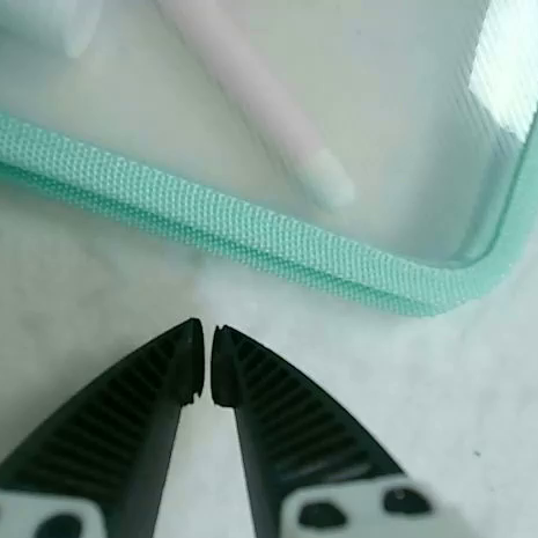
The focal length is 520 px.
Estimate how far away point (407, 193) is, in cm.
16.3
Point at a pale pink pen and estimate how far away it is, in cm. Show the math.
Position in the image: (229, 58)
Endpoints: (243, 109), (279, 80)
Size in pixels = sqrt((279 - 243)^2 + (109 - 80)^2) = 46 px
Actual size ≈ 1.4 cm
Depth = focal length * actual size / size in pixels = 520 * 1.4 / 46 = 15.8 cm
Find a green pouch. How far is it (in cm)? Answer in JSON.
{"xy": [441, 101], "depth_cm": 16.6}
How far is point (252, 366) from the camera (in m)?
0.12
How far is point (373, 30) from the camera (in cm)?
16.5
